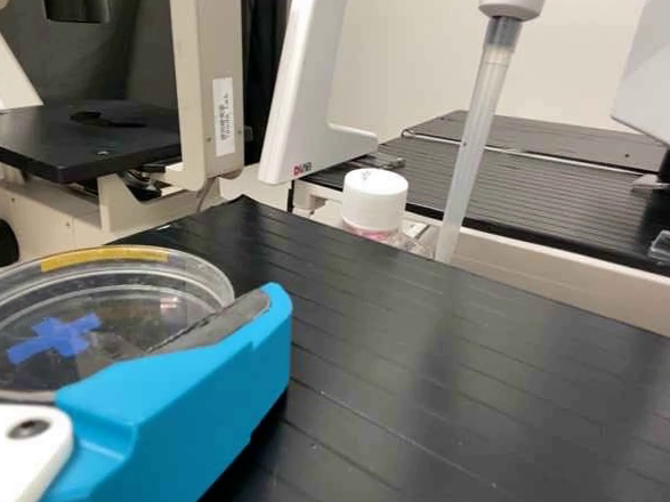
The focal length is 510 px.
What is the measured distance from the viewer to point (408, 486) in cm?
14.5

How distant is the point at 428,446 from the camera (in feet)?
0.52

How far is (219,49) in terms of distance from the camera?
32.4 centimetres

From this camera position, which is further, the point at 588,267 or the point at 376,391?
the point at 588,267

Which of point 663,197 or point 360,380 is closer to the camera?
point 360,380

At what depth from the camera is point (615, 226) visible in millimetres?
333

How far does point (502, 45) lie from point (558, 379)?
0.16 metres

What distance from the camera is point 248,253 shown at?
272 mm

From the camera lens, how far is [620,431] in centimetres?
17.1

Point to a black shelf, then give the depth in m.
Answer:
(450,370), 0.194 m

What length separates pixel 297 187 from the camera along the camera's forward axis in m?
0.39

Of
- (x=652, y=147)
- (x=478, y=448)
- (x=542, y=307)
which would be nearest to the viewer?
(x=478, y=448)

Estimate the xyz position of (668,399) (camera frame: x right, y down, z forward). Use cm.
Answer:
(11.9, 5.3, 18.7)

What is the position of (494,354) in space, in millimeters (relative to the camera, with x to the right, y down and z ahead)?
(63, 41, 205)

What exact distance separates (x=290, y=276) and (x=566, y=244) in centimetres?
16.7

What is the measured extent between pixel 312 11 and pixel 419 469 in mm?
282

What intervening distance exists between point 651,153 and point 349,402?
0.49 m

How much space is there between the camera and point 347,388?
7.12 inches
